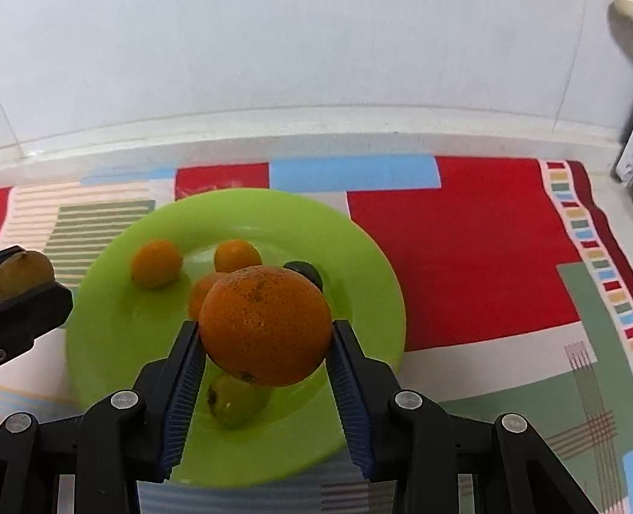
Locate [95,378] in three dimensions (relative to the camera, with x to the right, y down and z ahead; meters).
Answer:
(-0.130, 0.077, 0.184)

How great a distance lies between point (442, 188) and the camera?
0.315 m

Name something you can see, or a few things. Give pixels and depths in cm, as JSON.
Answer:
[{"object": "patterned mat", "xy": [469, 251], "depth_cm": 27.7}, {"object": "large orange", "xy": [265, 325], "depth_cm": 9.9}]

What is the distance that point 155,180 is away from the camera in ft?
1.007

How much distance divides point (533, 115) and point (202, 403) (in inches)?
15.50

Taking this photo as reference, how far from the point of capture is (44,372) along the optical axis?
0.195 metres

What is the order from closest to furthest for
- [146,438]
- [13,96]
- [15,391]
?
[146,438]
[15,391]
[13,96]

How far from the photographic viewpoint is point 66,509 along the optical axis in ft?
0.461

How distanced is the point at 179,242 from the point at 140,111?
134mm

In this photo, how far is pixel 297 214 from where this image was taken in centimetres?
27.6

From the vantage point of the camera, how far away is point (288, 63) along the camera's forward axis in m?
0.271

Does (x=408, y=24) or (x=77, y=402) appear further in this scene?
(x=408, y=24)

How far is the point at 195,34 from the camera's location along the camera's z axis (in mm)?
241

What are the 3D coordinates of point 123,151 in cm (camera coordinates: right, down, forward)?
(-17.8, -9.7, 29.9)

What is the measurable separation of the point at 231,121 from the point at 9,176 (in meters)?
0.262

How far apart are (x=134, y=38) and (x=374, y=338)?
0.286m

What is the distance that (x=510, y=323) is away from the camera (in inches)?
9.29

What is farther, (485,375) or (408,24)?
(408,24)
